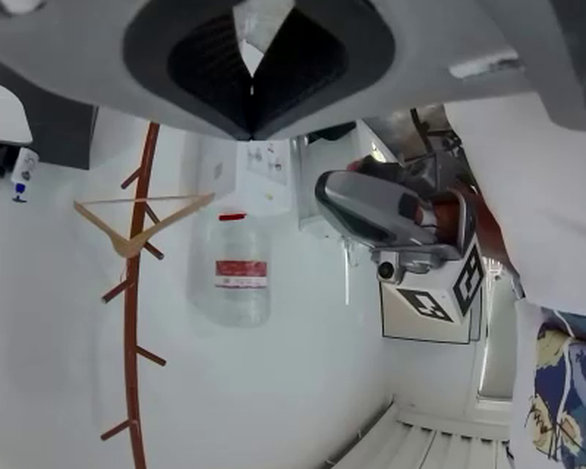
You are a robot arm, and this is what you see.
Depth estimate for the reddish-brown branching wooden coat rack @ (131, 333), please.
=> roughly 1.4 ft
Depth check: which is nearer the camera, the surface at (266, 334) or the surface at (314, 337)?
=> the surface at (266, 334)
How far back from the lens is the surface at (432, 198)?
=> roughly 0.6 ft
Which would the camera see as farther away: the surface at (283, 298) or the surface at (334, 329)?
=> the surface at (334, 329)
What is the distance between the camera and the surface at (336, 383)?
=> roughly 5.1 ft
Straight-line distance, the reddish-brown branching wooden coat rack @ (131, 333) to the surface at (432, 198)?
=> roughly 2.0 ft
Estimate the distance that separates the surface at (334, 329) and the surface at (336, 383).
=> roughly 1.5 ft
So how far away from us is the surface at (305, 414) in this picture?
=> roughly 4.1 ft
